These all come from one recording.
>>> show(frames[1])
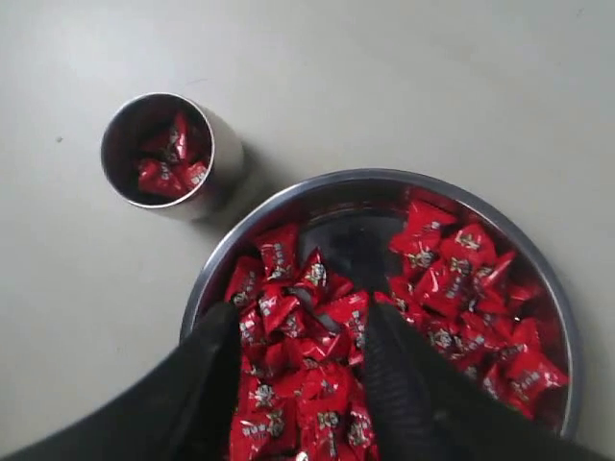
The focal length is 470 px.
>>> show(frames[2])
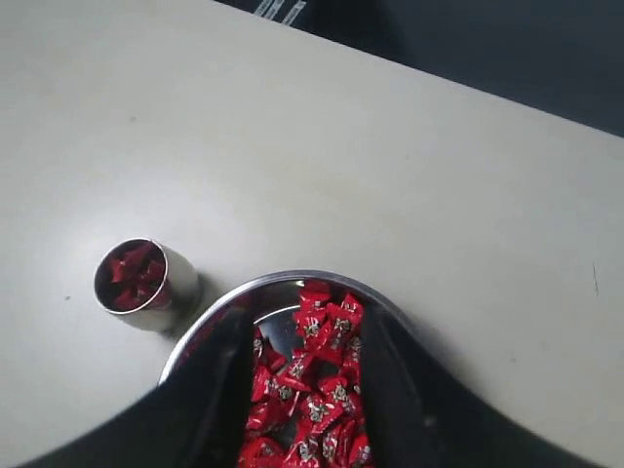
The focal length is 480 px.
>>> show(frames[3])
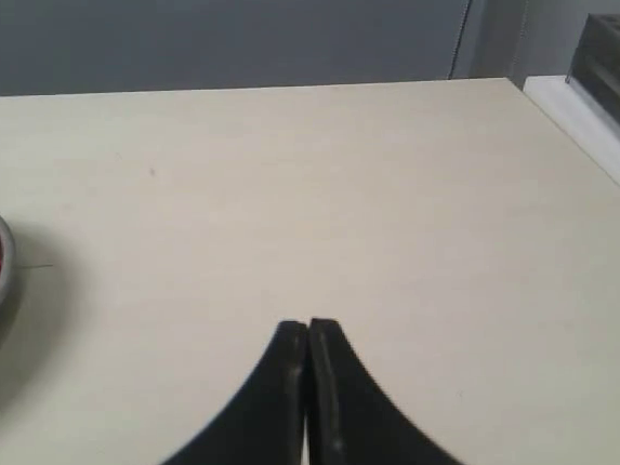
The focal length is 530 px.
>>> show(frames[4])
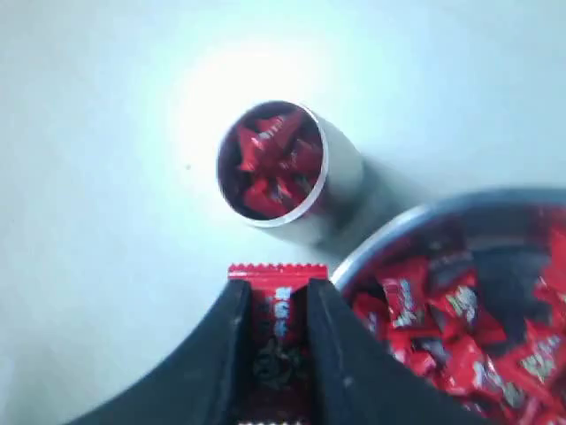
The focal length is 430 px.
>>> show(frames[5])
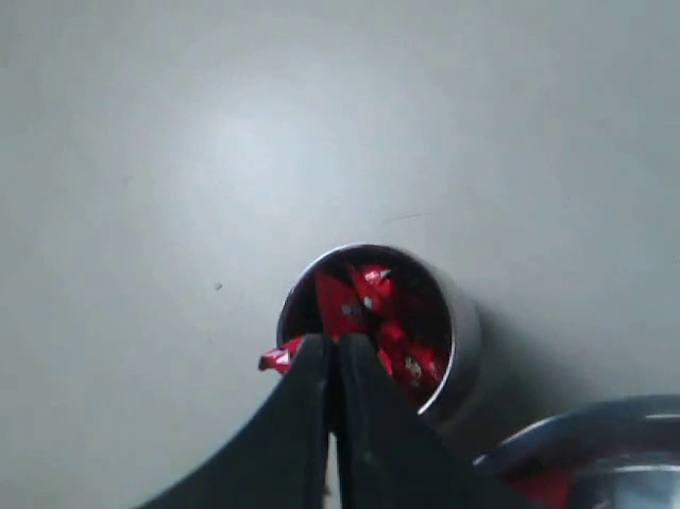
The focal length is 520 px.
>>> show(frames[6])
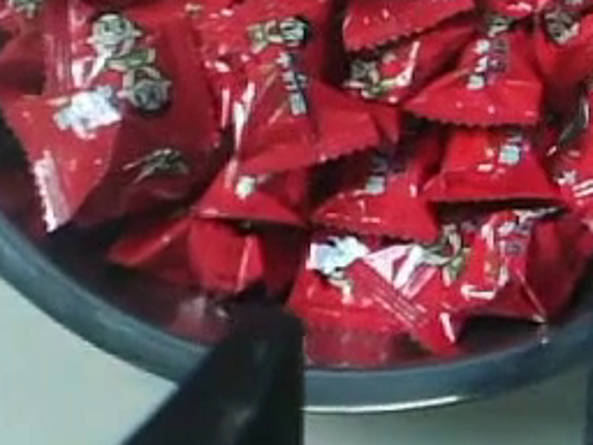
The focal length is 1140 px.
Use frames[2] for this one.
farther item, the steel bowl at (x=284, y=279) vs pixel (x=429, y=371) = the steel bowl at (x=284, y=279)
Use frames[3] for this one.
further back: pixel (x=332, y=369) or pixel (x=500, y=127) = pixel (x=500, y=127)
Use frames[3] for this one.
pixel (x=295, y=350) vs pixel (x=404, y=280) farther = pixel (x=404, y=280)
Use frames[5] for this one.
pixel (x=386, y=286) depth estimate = 19.1 cm
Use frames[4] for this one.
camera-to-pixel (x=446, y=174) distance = 25.9 cm
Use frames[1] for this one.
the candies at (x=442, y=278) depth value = 28.0 cm
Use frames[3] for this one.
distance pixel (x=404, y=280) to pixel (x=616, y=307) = 15.4 cm
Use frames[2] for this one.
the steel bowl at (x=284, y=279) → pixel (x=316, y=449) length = 13.4 cm
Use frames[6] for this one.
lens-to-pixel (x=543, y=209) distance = 24.0 cm
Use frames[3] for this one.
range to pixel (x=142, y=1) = 81.3 cm
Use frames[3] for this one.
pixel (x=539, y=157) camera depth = 54.4 cm
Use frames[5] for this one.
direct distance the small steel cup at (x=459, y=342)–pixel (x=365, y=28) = 20.8 cm
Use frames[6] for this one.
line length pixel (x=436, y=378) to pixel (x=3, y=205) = 10.1 cm
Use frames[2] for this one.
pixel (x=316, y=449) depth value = 36.6 cm
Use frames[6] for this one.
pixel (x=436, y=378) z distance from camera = 23.6 cm
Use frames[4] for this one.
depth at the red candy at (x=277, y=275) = 11.1 cm
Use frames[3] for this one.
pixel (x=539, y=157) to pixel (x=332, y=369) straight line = 51.6 cm
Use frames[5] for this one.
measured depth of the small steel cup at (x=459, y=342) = 18.1 cm
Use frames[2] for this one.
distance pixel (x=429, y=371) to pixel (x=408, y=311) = 34.0 cm
